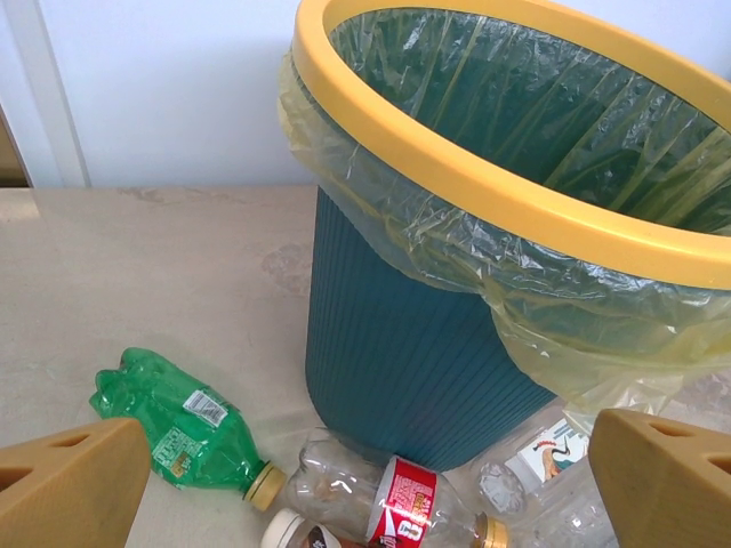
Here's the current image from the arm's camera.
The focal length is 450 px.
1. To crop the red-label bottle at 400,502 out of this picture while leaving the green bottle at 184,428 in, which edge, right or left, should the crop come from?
Right.
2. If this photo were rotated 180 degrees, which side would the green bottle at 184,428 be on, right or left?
Right.
